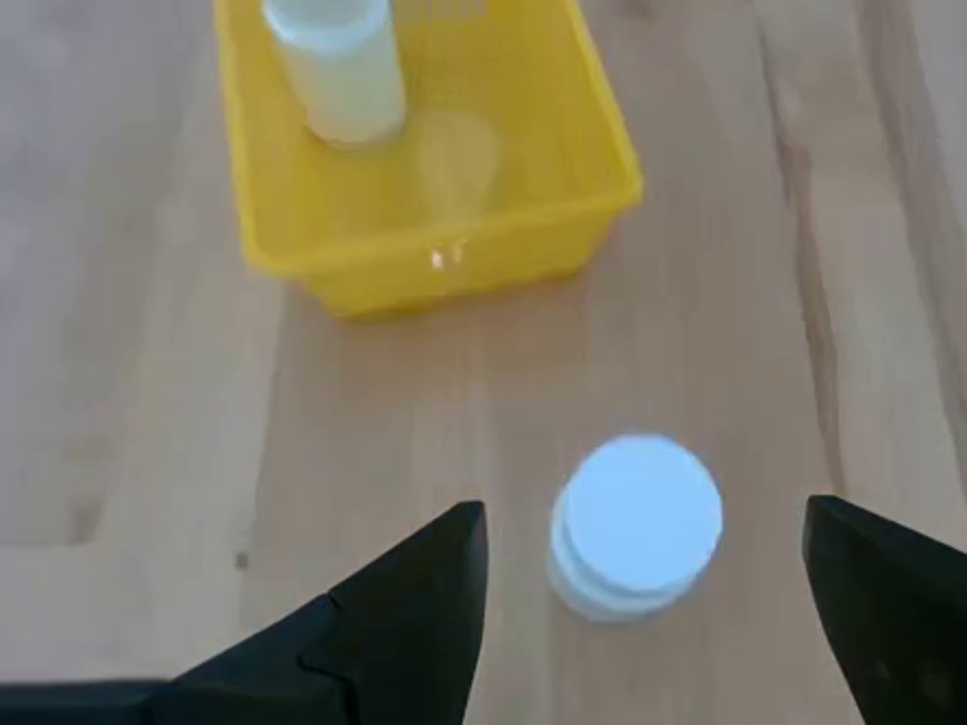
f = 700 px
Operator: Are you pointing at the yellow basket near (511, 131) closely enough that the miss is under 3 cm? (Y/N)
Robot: N.
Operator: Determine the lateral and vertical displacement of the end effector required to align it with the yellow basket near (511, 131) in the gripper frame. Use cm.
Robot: 3.7 cm left, then 6.0 cm up.
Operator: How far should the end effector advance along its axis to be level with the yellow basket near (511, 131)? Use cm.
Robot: 20.7 cm.
